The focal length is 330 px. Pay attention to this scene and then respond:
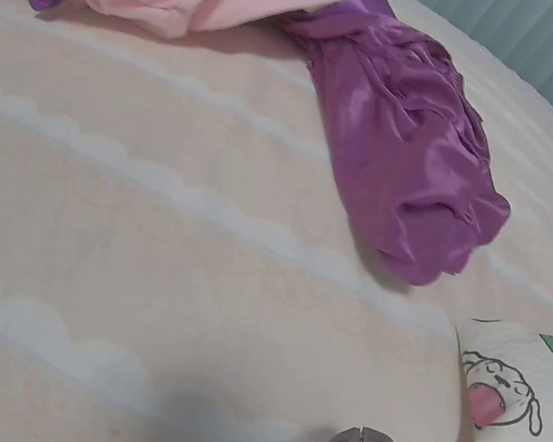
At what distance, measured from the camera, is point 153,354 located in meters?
0.102

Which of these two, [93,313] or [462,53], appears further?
[462,53]

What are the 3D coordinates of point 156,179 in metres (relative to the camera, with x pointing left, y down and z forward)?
(0.053, -0.018, 0.147)

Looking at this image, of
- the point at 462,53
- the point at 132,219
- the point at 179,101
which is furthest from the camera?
the point at 462,53

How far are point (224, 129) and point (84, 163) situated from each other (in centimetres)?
7.3

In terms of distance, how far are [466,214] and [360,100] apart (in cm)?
9.8

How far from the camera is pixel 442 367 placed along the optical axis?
130 mm

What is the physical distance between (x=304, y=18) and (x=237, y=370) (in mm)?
257

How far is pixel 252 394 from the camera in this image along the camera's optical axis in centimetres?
10.3

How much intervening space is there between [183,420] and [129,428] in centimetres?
1.7

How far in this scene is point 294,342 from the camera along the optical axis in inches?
4.68

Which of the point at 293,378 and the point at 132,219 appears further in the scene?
the point at 132,219

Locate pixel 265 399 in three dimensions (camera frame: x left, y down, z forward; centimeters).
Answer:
(0.6, 5.9, 10.2)

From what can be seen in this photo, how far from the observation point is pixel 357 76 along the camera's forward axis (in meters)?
0.214

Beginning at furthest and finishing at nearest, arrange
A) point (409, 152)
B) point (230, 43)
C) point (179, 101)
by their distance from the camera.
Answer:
1. point (230, 43)
2. point (179, 101)
3. point (409, 152)

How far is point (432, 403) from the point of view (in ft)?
0.381

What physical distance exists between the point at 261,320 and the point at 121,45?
0.199 m

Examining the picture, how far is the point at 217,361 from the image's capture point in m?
0.107

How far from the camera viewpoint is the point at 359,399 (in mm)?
111

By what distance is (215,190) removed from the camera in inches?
6.06

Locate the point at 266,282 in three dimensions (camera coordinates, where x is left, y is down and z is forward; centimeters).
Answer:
(0.4, 2.4, 13.2)

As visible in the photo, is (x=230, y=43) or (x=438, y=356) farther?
(x=230, y=43)

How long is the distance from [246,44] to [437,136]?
177mm
